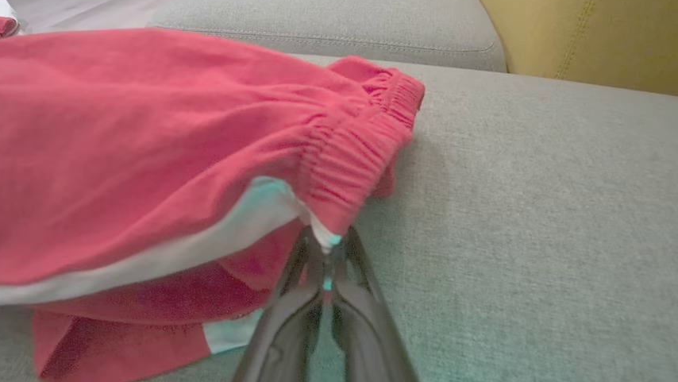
- The point at (102, 79) is it farther from camera than the point at (121, 1)? Return a boolean.
= false
- Which one's further back, the point at (422, 23) or the point at (479, 364)?
= point at (422, 23)
- Need depth of the point at (558, 203) from the camera. I need it in meters. Digits only.
= 0.200
- Which one is more distant from the lens: the point at (452, 38) or the point at (448, 313)?
= point at (452, 38)
